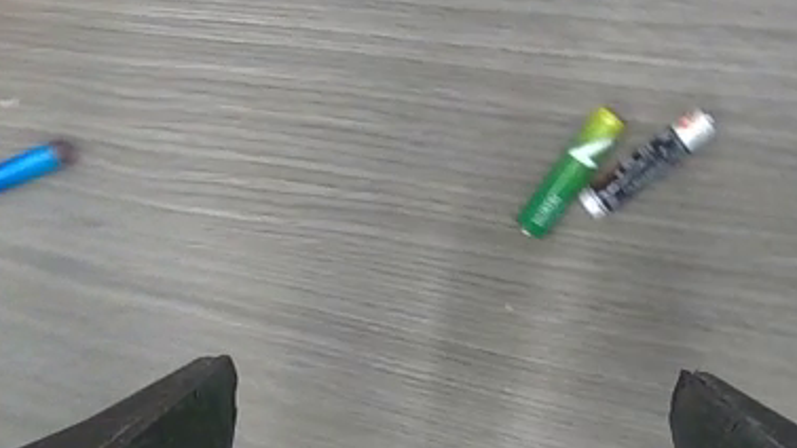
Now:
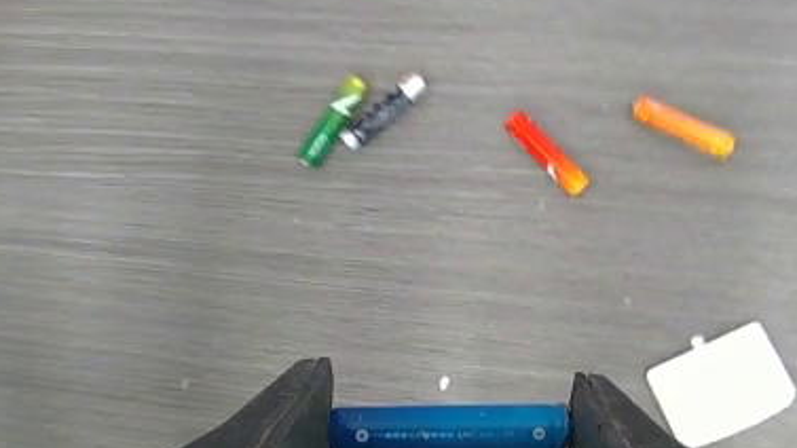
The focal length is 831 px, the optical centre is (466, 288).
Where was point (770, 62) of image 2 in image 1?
out of view
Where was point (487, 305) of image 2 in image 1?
out of view
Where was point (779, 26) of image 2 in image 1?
out of view
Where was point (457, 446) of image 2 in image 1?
moved
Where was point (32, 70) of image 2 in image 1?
[170, 68]
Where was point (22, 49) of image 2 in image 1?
[157, 39]
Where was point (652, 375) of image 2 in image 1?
out of view
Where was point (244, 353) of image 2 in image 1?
out of view
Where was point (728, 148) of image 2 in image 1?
out of view
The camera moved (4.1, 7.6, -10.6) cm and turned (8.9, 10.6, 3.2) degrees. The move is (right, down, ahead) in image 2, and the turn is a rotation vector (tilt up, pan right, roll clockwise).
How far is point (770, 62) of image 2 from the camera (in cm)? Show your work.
Match in image 1: out of view, so can't triangulate
Depth ≈ 33.7 cm
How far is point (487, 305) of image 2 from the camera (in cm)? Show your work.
Match in image 1: out of view, so can't triangulate
Depth ≈ 34.2 cm
